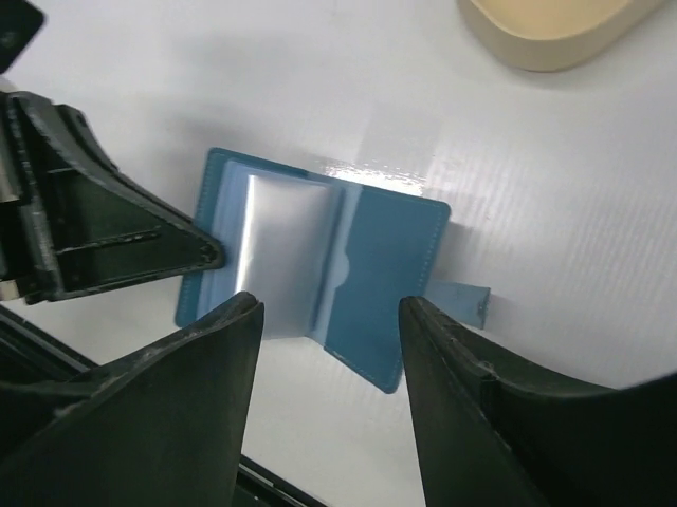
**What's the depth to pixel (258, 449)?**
around 288 mm

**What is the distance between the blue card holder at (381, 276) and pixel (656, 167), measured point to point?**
around 149 mm

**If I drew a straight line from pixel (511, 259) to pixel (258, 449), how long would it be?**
around 210 mm

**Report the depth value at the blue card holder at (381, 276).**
around 229 mm

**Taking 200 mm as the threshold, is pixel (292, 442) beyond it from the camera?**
yes

